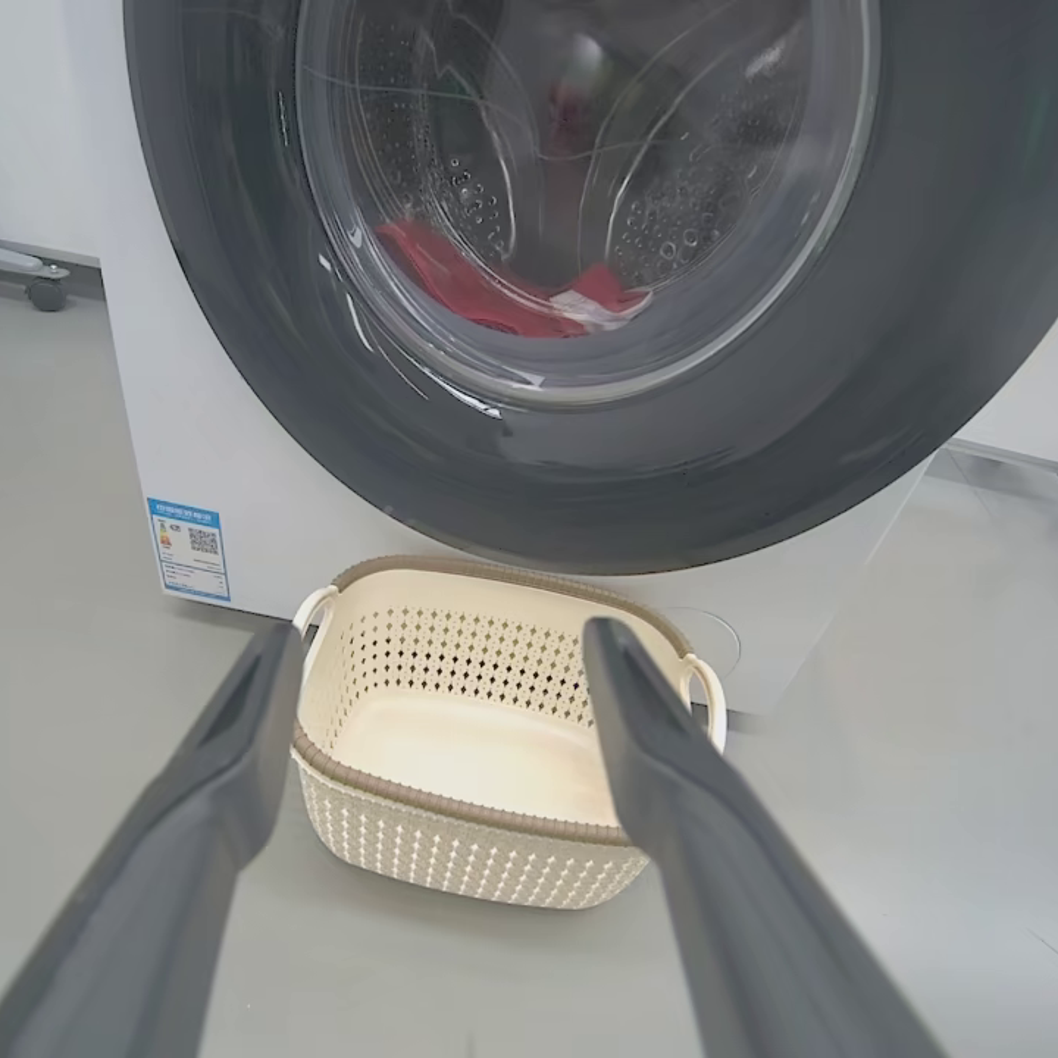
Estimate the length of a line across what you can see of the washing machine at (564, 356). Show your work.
True span ≈ 54.8 cm
Edge pixels: (118, 356), (1024, 356)
Span in pixels = 1024 - 118 = 906 px
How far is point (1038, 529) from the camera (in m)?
1.03
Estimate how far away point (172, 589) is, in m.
0.66
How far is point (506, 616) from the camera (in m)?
0.59
